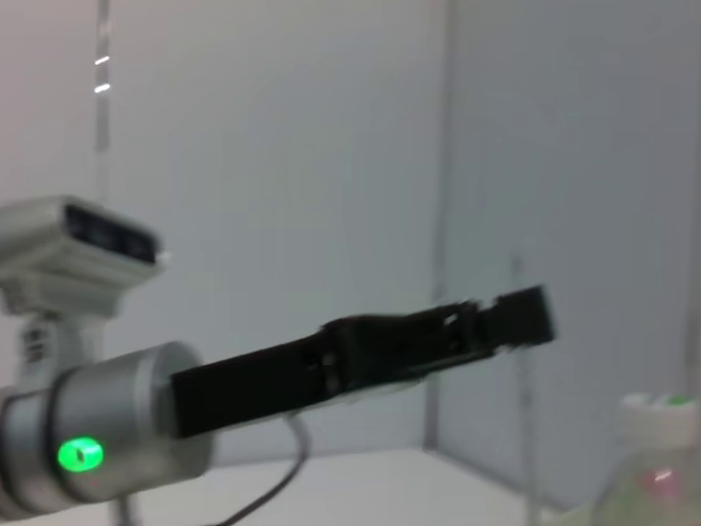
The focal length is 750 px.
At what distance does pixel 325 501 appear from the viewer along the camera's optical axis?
0.74 m

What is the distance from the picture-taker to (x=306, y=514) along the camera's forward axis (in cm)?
70.4

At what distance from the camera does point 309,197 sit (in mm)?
874

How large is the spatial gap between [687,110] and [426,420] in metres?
0.50

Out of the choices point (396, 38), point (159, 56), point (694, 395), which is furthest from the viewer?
point (396, 38)

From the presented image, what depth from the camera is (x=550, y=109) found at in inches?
29.76

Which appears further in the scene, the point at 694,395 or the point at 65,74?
the point at 65,74

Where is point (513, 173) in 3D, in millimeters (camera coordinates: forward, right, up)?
(811, 175, 96)

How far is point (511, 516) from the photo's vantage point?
2.342 feet

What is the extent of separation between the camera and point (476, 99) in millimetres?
880

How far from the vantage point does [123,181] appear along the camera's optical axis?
2.609 ft

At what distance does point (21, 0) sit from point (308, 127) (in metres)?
0.32

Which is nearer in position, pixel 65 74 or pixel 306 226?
pixel 65 74

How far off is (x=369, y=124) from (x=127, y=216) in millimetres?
299

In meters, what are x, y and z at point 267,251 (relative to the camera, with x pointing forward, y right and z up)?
(0.859, -0.095, 0.014)

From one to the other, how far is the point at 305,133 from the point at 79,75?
247 millimetres

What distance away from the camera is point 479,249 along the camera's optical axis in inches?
34.11

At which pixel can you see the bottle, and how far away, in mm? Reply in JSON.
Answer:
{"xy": [653, 491], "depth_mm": 320}
